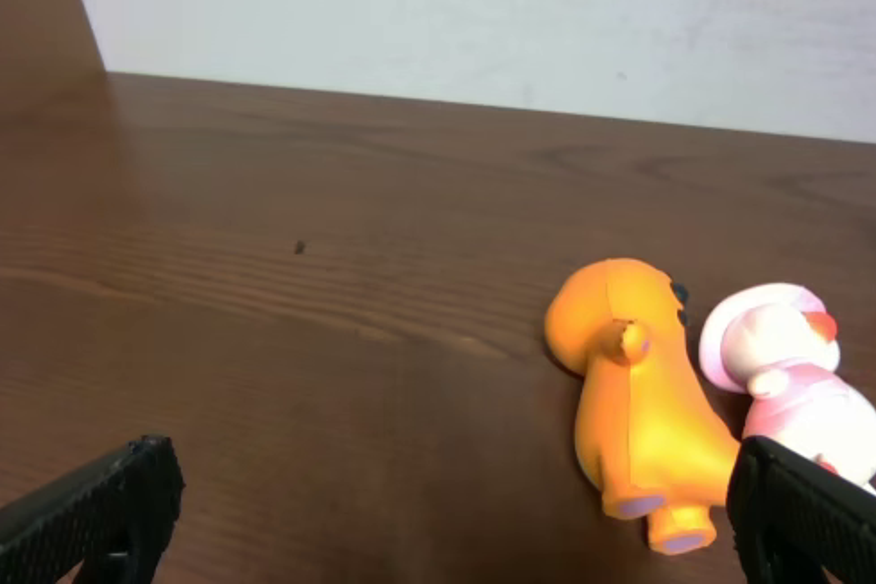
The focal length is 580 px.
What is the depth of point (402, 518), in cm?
25.0
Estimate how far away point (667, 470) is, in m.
0.221
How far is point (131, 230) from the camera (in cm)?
42.0
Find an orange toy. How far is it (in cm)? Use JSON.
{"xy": [658, 448], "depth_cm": 22.3}
